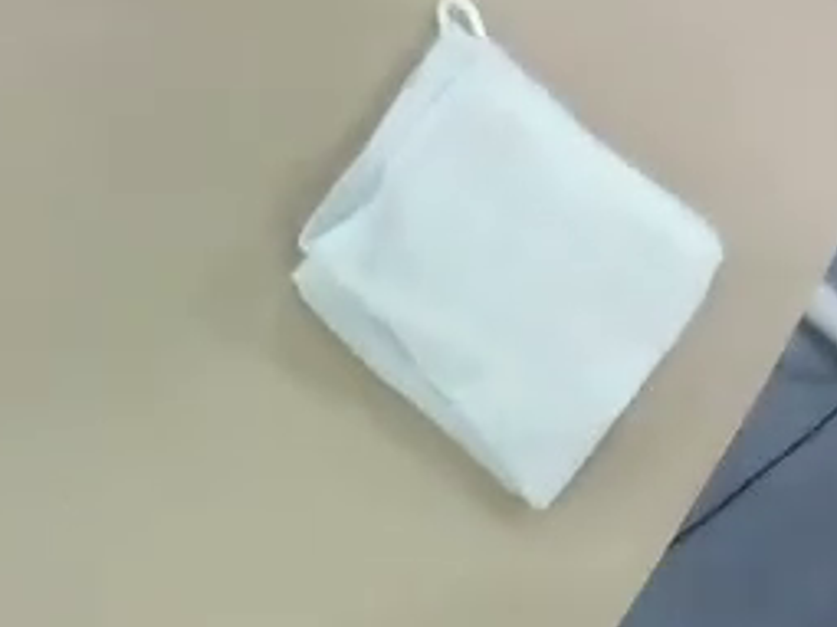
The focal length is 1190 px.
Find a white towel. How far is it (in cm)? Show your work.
Position in the image: (510, 277)
Edge pixels: (369, 142), (642, 379)
Size in the image = sqrt((642 - 369)^2 + (379 - 142)^2) = 362 px
True size ≈ 18.3 cm
Depth = focal length * true size / size in the image = 1190 * 18.3 / 362 = 60.2 cm
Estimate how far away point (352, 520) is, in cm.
58.3
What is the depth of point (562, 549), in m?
0.593
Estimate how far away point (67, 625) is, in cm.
56.3
